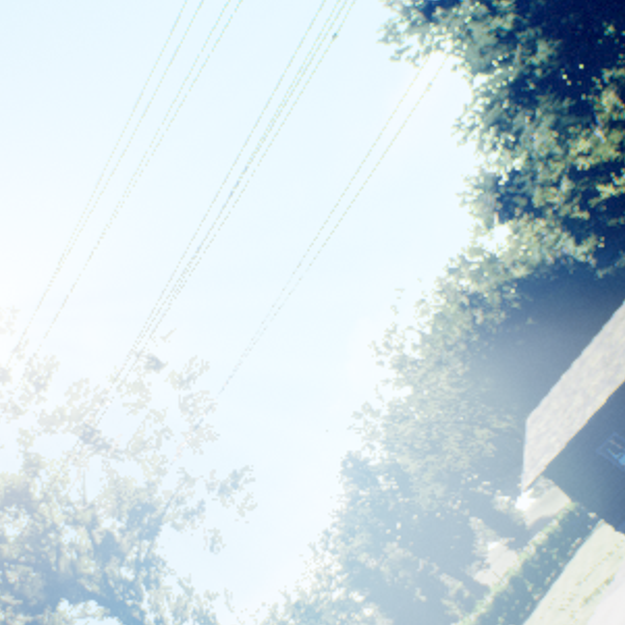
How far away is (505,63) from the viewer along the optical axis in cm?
4919

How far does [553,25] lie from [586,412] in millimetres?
26555

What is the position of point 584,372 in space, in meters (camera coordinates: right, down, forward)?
(11.17, 2.93, 29.51)

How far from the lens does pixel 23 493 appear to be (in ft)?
73.3

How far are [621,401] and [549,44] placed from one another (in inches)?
1022

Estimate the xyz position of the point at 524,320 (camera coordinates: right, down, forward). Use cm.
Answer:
(1573, 139, 5391)

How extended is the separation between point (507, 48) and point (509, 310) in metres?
18.3

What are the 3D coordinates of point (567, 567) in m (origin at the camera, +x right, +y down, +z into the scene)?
(16.01, 16.57, 42.10)

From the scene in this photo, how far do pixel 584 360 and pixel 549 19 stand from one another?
2482 centimetres

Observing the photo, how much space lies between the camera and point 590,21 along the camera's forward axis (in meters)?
47.3

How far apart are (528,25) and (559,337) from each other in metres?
21.0

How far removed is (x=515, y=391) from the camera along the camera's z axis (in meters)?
51.1

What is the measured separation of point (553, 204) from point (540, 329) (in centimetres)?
1813

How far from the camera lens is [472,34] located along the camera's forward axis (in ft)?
154

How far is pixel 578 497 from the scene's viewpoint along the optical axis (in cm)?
2713

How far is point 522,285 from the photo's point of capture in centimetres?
5488

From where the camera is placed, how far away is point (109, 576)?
26.4 m

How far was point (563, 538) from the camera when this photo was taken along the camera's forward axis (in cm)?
5151
